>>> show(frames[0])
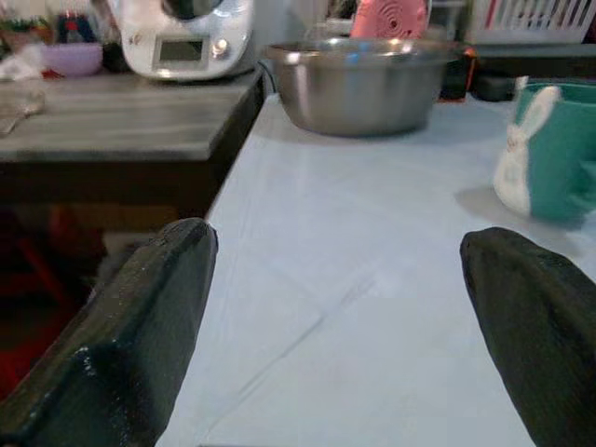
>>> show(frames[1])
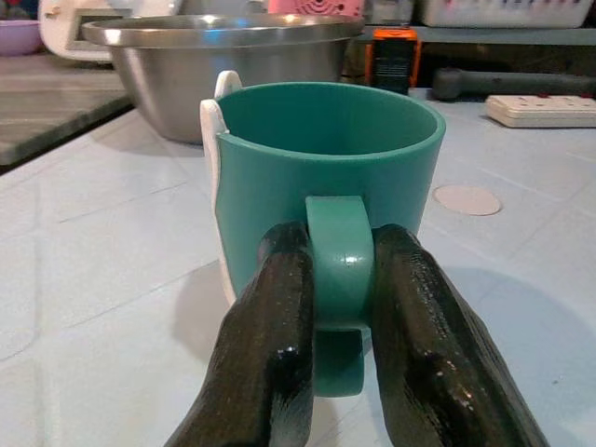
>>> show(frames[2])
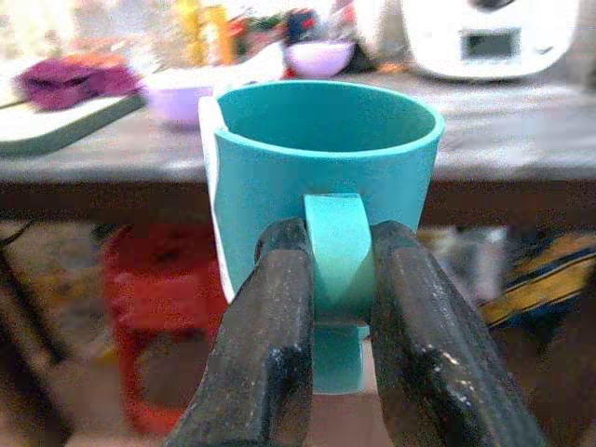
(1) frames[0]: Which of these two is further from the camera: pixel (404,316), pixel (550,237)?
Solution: pixel (550,237)
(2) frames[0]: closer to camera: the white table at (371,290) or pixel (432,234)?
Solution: white table at (371,290)
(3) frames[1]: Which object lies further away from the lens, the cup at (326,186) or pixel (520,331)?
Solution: pixel (520,331)
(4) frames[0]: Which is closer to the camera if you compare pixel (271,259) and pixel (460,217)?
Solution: pixel (271,259)
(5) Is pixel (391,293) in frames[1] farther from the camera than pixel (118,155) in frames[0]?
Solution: No
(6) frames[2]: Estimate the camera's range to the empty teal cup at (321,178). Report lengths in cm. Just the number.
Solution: 9.6
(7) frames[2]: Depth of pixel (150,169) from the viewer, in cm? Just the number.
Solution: 41.5
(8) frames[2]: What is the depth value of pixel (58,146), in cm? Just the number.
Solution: 50.1
